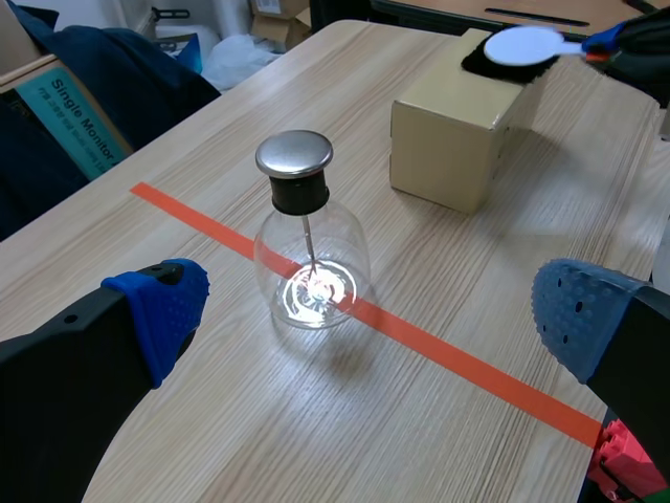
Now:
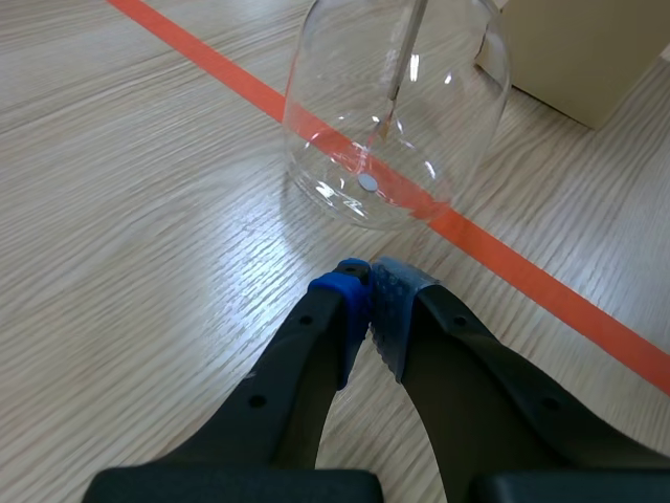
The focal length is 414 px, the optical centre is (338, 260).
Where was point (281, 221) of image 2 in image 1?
[270, 334]
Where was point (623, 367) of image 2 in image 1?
[467, 382]
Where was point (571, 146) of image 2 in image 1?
[452, 233]
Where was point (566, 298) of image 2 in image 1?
[436, 345]
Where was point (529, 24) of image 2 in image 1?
[408, 162]
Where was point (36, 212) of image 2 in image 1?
hidden
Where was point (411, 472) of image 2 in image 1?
[343, 457]
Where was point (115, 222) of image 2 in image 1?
[187, 354]
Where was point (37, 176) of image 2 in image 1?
hidden
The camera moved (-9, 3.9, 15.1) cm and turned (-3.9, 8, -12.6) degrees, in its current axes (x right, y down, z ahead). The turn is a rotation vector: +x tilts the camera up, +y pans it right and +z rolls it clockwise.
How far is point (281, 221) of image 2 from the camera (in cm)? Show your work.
Same point in image 1: (270, 334)
Lens distortion: small
With the camera's turn undone = (270, 334) rotated by (3.9, -8, 12.6) degrees = (198, 284)
Disparity in x = 198 − 281 = -83 px
Pixels from centre = 198 − 338 = -140 px
Depth = (focal length × move right − pixels from centre × move ahead) / disparity = (414 × (-9) − (-140) × 15.1) / (-83) = (-3726 − (-2114)) / (-83) = -1612 / (-83) = 19.4 cm
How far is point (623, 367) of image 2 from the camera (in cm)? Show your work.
Same point in image 1: (467, 382)
Lens distortion: small
With the camera's turn undone = (467, 382) rotated by (3.9, -8, 12.6) degrees = (380, 367)
Disparity in x = 380 − 623 = -243 px
Pixels from centre = 380 − 338 = 42 px
Depth = (focal length × move right − pixels from centre × move ahead) / disparity = (414 × (-9) − 42 × 15.1) / (-243) = (-3726 − 634.2) / (-243) = -4360.2 / (-243) = 17.9 cm
